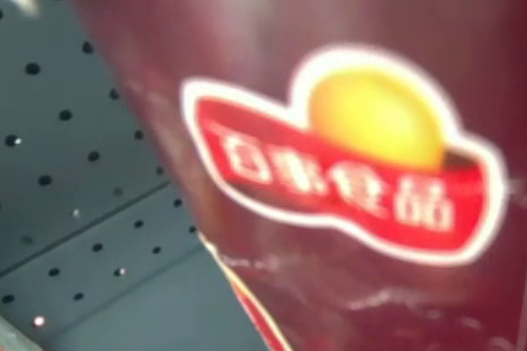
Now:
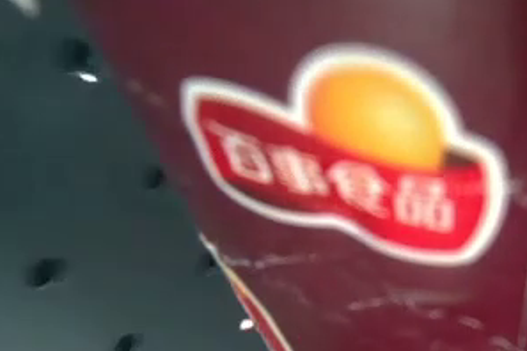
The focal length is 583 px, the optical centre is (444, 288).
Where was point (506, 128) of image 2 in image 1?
on the gripper
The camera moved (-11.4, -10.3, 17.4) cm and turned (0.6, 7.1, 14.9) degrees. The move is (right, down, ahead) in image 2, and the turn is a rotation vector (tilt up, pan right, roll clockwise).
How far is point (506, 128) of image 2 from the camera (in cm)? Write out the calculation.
Match in image 1: it moves with the camera, so can't triangulate
Depth by eye: about 3.2 cm
